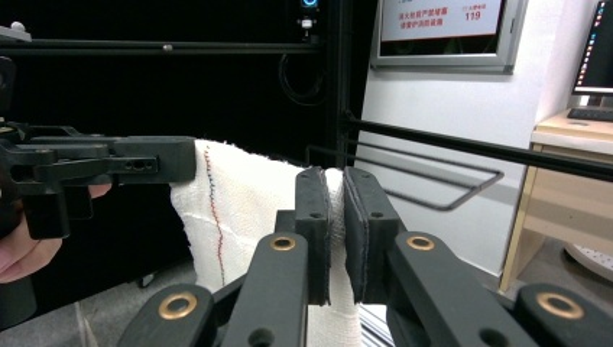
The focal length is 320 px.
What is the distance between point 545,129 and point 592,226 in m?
0.38

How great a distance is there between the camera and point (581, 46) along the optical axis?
127.3 cm

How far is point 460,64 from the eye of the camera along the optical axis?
1.25 meters

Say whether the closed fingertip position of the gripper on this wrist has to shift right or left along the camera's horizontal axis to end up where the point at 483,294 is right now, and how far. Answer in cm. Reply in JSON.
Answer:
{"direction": "right", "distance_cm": 2.2}

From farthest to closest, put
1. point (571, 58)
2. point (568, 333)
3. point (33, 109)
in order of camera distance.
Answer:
point (571, 58) > point (33, 109) > point (568, 333)

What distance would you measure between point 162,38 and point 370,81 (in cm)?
98.4

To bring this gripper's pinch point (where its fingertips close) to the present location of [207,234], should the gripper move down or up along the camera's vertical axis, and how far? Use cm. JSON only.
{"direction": "down", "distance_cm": 3.0}

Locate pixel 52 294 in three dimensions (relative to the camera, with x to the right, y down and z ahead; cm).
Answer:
(-95.5, 45.7, 117.7)

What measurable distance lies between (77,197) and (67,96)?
3.296 ft

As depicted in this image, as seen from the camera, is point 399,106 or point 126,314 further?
point 399,106

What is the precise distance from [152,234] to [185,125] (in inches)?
20.06

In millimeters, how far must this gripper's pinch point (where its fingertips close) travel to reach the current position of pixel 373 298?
41

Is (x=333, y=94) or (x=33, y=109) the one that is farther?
(x=333, y=94)

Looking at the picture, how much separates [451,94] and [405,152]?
1.078 ft

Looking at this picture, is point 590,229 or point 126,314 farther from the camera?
point 126,314

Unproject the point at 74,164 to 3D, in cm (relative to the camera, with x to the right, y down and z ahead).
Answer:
(-11.2, -0.4, 15.1)

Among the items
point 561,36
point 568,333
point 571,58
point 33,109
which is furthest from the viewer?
point 571,58

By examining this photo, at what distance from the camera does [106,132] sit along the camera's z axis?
105.7 cm

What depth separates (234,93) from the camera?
51.06 inches

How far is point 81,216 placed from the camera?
194mm

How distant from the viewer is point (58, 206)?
0.16m

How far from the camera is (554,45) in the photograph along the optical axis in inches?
40.89

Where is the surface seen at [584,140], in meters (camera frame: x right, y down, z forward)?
(0.911, -0.105, 1.018)

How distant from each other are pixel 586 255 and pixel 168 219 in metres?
1.89

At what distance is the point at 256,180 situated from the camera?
0.500ft

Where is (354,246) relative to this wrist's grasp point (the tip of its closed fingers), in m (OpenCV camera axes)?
(0.004, 0.013, -0.028)

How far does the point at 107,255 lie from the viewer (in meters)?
1.25
